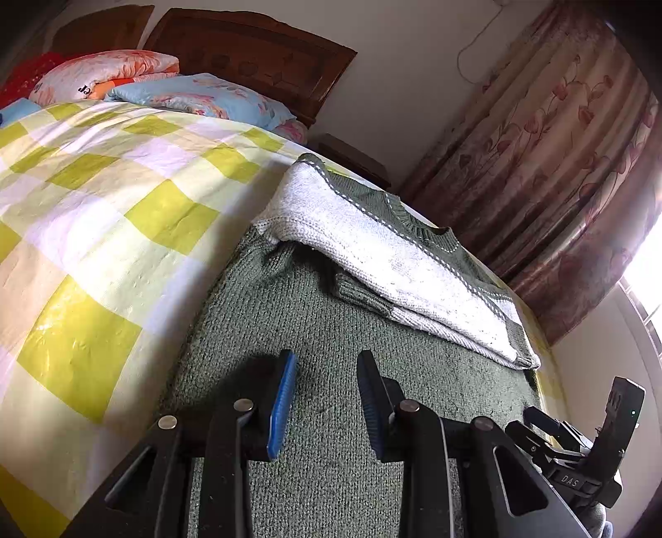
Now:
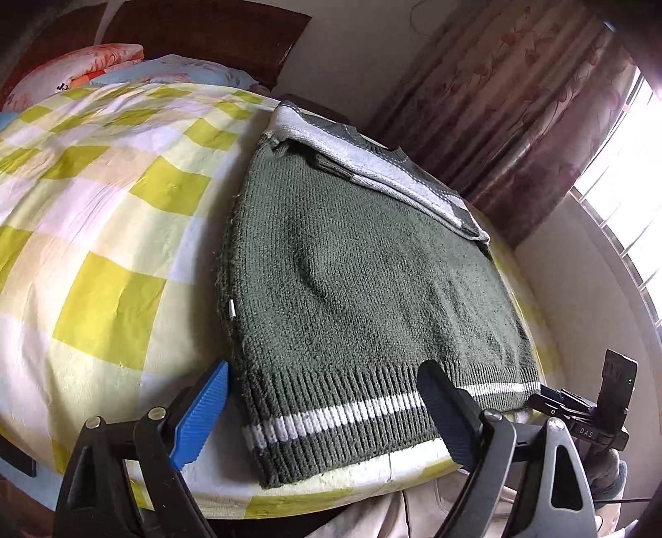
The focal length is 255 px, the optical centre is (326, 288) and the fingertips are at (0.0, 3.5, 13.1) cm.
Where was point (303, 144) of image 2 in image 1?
[316, 252]
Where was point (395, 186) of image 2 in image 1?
[450, 325]
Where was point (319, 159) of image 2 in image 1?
[340, 284]
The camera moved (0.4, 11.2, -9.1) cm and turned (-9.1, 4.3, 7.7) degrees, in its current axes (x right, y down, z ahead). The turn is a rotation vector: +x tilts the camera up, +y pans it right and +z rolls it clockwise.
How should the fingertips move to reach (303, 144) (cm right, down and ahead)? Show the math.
Same point in image 1: (316, 252)
Lens distortion: too large to triangulate
Estimated depth ≈ 26.0 cm
Right of the camera ≈ -2.6 cm
Down from the camera ≈ -16.6 cm
Offset = (right, down, depth) − fingertips = (-2.6, -16.6, 26.0) − (0.0, 3.5, 13.1) = (-2.6, -20.1, 12.9) cm
Between the fingers? no
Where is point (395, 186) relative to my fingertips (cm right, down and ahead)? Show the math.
Same point in image 1: (450, 325)
Lens distortion: too large to triangulate
Estimated depth ≈ 28.9 cm
Right of the camera ≈ 8.5 cm
Down from the camera ≈ -12.5 cm
Offset = (right, down, depth) − fingertips = (8.5, -12.5, 28.9) − (0.0, 3.5, 13.1) = (8.5, -16.0, 15.8) cm
Between the fingers? no
